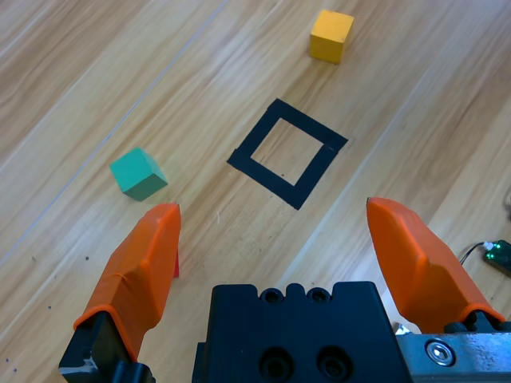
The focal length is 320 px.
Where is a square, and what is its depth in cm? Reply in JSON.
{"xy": [295, 195], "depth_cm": 35.3}
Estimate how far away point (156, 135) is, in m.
0.399
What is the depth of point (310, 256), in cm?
33.3
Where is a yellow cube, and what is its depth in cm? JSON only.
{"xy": [332, 27], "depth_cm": 36.1}
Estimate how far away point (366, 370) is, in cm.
6.1
